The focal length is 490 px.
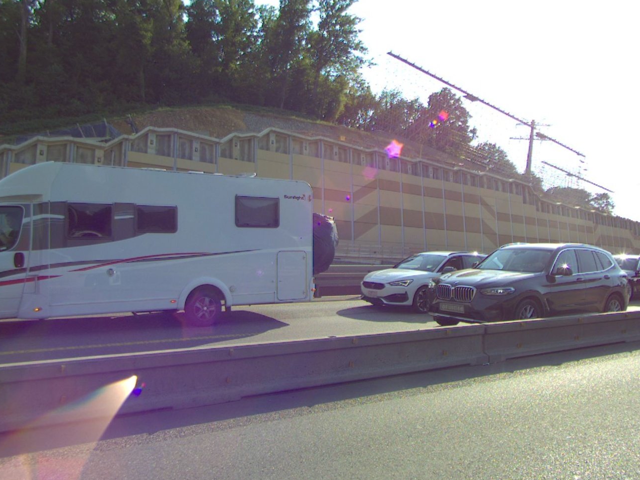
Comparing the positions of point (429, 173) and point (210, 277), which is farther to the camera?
point (429, 173)

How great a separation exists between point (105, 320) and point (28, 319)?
135 cm

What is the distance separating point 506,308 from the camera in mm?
8594

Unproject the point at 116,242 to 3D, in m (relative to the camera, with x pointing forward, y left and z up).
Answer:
(7.93, 3.39, -0.04)

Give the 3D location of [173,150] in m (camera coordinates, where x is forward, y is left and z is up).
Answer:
(50.08, 15.33, 8.96)

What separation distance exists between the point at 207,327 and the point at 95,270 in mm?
2080

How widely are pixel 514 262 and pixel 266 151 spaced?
49.0m

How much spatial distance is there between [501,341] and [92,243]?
253 inches

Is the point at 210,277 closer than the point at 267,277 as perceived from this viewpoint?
Yes

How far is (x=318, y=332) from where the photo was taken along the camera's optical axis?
318 inches

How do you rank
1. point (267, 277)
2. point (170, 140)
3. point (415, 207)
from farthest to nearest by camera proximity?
point (415, 207) > point (170, 140) > point (267, 277)

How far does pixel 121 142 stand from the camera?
46.9m

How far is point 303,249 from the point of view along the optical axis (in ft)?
33.0

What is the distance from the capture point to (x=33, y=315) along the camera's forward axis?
732 centimetres

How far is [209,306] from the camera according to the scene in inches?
349

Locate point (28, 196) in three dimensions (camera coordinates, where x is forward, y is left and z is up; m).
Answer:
(7.30, 4.53, 0.65)

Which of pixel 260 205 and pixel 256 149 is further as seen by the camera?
pixel 256 149

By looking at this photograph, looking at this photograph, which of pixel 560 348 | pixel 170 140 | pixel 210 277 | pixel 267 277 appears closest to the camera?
pixel 560 348

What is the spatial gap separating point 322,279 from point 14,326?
8447 mm

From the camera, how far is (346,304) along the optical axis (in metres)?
12.1

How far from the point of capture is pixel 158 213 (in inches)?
383

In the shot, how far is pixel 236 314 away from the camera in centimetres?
995

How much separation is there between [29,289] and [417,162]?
72532mm
